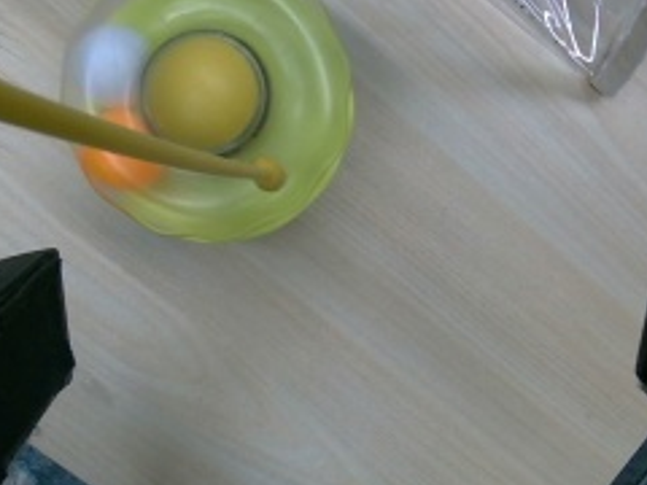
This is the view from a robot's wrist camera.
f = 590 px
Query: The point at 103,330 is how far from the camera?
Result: 223 mm
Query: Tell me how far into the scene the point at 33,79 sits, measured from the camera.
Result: 210 mm
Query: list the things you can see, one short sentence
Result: A translucent yellow-green round object, a yellow stick with a rounded tip, part of a clear shiny item at the top right, and dark gripper parts at the edges.
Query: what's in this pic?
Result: A wrist or gripper camera view looking down at a translucent yellow-green round object with a yellow stick across it, on a pale wood-grain surface with dark gripper parts at the edges.
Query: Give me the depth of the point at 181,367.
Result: 228 mm
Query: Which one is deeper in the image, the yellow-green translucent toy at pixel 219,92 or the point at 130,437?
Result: The point at 130,437
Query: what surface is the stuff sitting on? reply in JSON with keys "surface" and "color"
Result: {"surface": "wood-grain tabletop or similar flat surface", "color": "pale greyish beige"}
